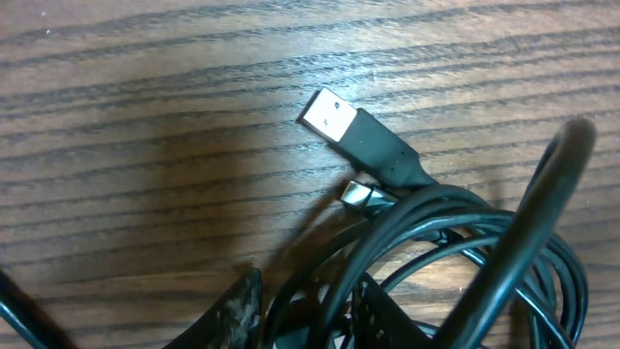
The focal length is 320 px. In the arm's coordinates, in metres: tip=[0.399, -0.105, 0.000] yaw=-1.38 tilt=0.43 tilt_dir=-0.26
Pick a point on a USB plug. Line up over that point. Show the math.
USB plug: pixel (362, 140)
Where the gripper would land: (307, 286)
Offset right in the picture ≈ 0.018 m
Offset up in the picture ≈ 0.044 m
Picture right, in the arm's axes = (cos(yaw), sin(yaw)) = (cos(-1.38), sin(-1.38)) = (0.190, -0.982)
Picture up, in the arm's axes = (-sin(yaw), cos(yaw)) = (0.982, 0.190)
Move = offset right × picture right + offset up × picture up = 0.018 × (0.190, -0.982) + 0.044 × (0.982, 0.190) = (0.047, -0.009) m
Target = tip + move = (0.399, -0.105) + (0.047, -0.009) = (0.446, -0.114) m
Distance to move = √(0.047² + (-0.009)²) = 0.048 m
Lined up already (within 0.02 m)? 0.048 ≥ 0.02, so no
